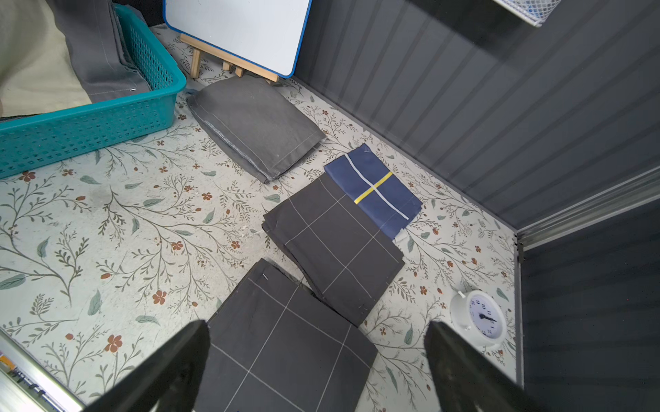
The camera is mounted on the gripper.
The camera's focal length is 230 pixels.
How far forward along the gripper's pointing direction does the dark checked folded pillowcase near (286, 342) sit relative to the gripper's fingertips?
150 mm
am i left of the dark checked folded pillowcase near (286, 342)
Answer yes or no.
No
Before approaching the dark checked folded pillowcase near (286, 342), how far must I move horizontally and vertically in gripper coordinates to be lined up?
51 mm left, 228 mm down
